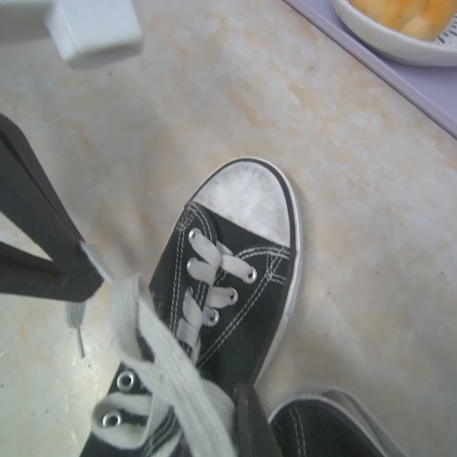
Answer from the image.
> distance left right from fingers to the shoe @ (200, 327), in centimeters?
From here, 1.9 cm to the left.
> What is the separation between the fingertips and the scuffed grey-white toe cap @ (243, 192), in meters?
approx 0.105 m
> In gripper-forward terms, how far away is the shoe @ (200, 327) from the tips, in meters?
0.046 m from the fingertips.
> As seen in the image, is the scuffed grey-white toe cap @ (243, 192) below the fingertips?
No.
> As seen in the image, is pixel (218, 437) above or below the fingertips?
Pixel (218, 437) appears below the fingertips in the image.
